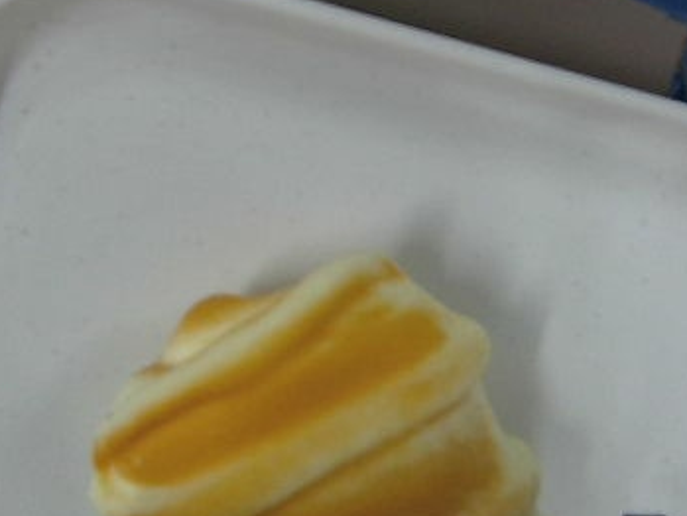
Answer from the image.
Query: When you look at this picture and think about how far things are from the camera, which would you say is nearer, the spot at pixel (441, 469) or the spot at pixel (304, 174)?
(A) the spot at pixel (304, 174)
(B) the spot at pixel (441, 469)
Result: B
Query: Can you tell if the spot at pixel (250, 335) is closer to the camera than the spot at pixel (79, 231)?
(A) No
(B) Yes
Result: B
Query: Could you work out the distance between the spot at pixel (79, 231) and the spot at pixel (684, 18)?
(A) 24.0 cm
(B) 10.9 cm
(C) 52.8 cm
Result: B
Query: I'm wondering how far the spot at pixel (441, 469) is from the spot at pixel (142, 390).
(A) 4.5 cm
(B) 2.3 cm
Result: A
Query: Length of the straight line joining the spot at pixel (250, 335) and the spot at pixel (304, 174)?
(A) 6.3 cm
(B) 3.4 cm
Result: B
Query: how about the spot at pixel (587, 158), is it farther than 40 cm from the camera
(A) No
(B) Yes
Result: A
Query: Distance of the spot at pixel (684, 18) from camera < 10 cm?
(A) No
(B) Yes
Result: A
